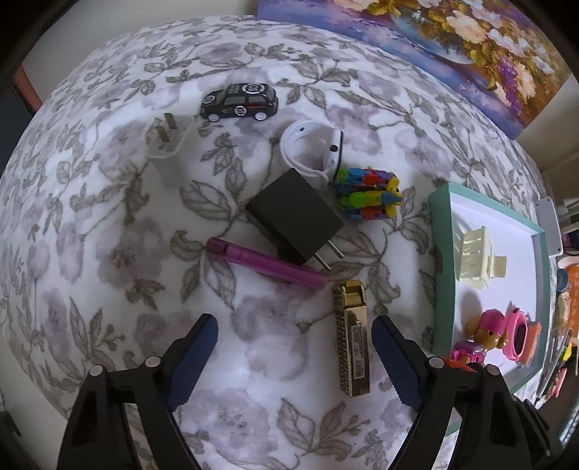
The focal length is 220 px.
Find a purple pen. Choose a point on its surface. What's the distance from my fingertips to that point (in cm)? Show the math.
Where the fingertips would meet: pixel (292, 312), depth ~ 13.1 cm
Purple pen: pixel (262, 263), depth ~ 13.6 cm
Forward = object depth - fingertip depth = 13.6 - 13.1 = 0.5 cm
Right of the fingertips ~ -1.9 cm
Down from the fingertips ~ -2.9 cm
Distance = sqrt(forward**2 + right**2 + down**2) = sqrt(0.5**2 + (-1.9)**2 + (-2.9)**2) = 3.5 cm
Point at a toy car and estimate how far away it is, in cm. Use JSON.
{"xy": [240, 100], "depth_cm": 15.2}
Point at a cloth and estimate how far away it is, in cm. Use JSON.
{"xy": [107, 273], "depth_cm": 13.3}
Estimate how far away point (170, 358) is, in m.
0.07
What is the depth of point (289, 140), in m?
0.16
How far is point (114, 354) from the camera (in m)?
0.12
